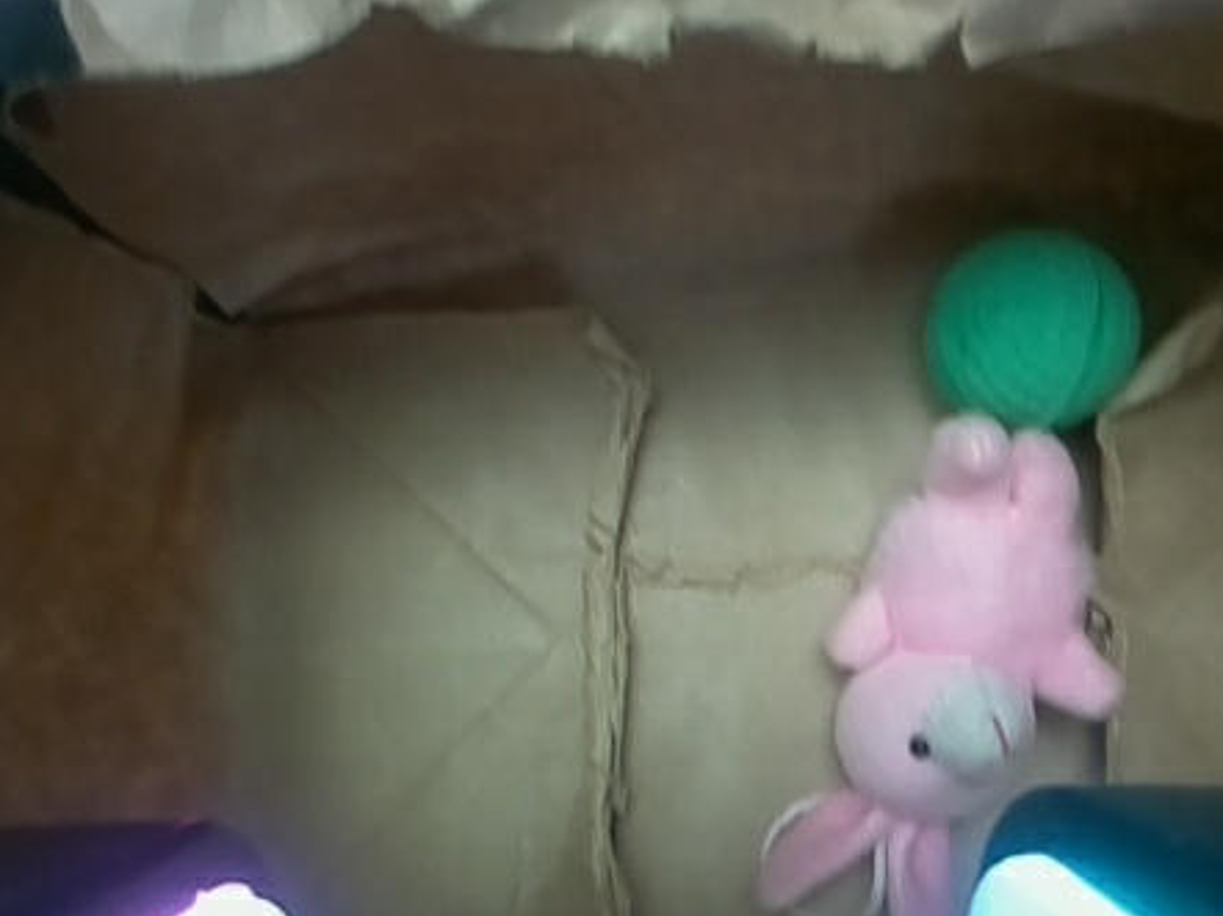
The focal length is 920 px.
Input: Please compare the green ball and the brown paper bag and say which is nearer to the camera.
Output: green ball
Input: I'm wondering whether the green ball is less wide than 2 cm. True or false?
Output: false
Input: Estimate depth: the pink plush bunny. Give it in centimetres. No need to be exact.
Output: 16
